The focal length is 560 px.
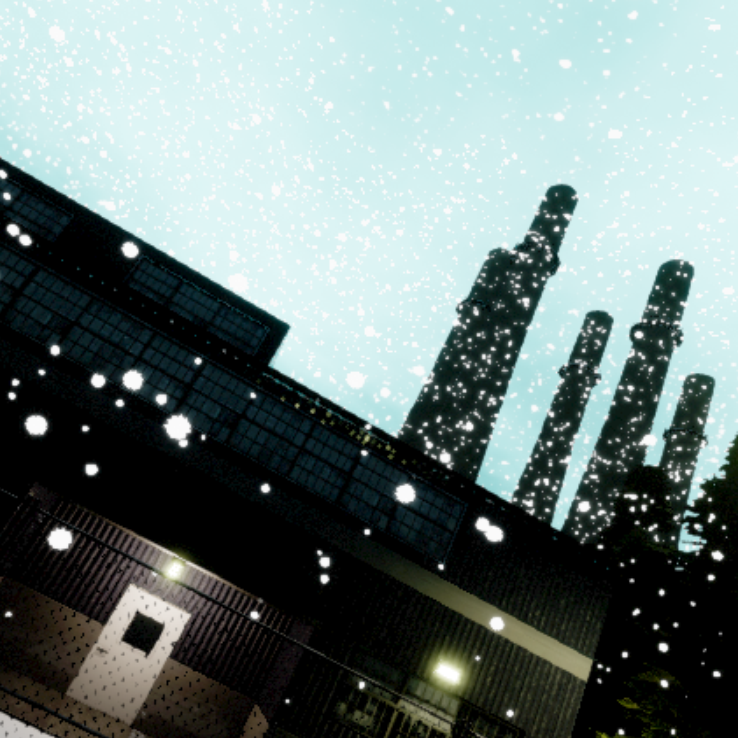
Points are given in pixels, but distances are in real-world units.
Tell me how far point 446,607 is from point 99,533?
7.73 meters

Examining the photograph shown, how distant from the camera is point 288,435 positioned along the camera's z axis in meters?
11.9

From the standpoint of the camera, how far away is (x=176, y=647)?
11.3m

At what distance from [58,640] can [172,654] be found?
235cm

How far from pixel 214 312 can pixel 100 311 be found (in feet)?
13.9

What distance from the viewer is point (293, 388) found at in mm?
12022

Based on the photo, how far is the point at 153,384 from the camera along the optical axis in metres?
11.4

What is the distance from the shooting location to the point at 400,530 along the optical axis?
11.9 meters

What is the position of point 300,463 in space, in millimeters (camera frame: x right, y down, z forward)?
(-1492, 2081, 11741)

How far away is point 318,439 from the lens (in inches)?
475

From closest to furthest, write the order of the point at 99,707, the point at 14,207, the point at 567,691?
the point at 99,707
the point at 567,691
the point at 14,207

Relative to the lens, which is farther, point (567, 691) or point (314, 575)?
point (567, 691)

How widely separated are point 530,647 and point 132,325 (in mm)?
10946

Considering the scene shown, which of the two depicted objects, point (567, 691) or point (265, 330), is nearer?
point (567, 691)

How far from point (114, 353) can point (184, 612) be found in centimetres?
585

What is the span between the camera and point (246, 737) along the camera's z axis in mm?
10533

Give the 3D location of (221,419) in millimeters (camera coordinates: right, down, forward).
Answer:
(-3128, 1126, 11544)

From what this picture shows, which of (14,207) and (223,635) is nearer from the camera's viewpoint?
(223,635)

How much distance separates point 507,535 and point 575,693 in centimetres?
360

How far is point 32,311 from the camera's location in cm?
1113

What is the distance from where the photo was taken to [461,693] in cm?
1092

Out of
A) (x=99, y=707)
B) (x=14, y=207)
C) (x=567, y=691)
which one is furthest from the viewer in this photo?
(x=14, y=207)

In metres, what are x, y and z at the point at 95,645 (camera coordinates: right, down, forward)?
(-5.81, 5.89, 10.83)
